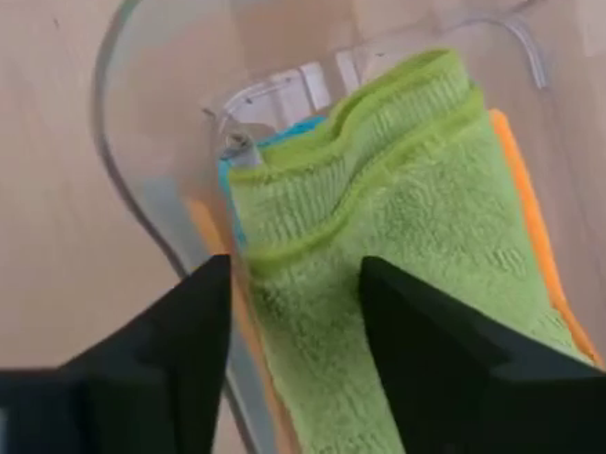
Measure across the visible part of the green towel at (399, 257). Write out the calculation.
True span ~ 7.7 cm
Edges: (254, 317), (520, 208)
Apparent span = sqrt((520 - 254)**2 + (317 - 208)**2) = 287 px
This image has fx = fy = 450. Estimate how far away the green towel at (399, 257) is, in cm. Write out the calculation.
Depth = focal length * true span / apparent span = 450 * 7.7 / 287 = 12.1 cm
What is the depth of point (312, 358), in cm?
11.0
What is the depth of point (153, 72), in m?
0.183
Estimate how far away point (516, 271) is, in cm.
11.9
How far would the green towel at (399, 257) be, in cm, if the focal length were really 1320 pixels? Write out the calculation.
Depth = focal length * true span / apparent span = 1320 * 7.7 / 287 = 35.4 cm
